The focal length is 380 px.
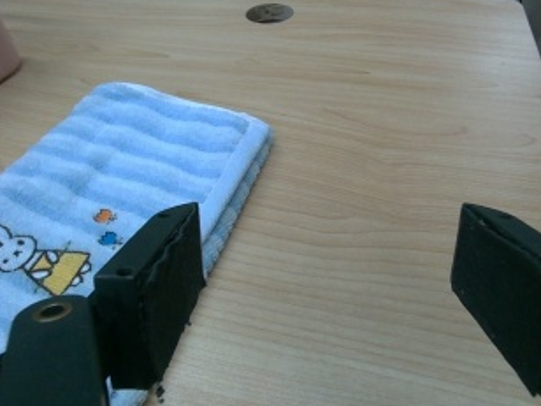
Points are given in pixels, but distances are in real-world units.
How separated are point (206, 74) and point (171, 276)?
269 millimetres

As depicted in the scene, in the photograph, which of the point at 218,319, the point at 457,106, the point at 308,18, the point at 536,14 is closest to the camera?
the point at 218,319

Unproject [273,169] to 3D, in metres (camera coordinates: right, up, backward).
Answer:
(0.002, 0.021, -0.236)

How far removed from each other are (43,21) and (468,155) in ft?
1.430

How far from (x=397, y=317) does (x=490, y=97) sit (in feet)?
0.638

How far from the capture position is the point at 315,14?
38.1 cm

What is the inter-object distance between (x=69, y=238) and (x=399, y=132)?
20.3cm

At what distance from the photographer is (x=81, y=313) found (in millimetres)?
64

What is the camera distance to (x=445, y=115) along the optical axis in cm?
25.8

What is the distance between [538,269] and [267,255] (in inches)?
5.45

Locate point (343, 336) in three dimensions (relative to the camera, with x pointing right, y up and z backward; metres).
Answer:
(0.032, -0.058, -0.164)

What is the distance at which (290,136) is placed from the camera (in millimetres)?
256

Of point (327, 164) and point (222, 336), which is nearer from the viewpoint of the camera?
point (222, 336)

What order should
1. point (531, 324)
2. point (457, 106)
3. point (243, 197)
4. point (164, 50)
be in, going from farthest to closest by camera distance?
point (164, 50) → point (457, 106) → point (243, 197) → point (531, 324)

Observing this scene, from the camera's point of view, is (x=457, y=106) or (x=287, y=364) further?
(x=457, y=106)

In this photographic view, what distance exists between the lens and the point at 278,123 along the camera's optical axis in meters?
0.266

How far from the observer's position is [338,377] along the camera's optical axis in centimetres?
15.3

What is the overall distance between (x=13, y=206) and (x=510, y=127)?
29.9cm

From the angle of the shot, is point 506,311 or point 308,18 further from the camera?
point 308,18

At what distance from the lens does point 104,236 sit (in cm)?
19.1

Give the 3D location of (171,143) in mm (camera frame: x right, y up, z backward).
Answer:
(-60, 36, -235)

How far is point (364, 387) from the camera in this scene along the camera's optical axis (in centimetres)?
14.9

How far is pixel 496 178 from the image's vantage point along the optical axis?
216mm
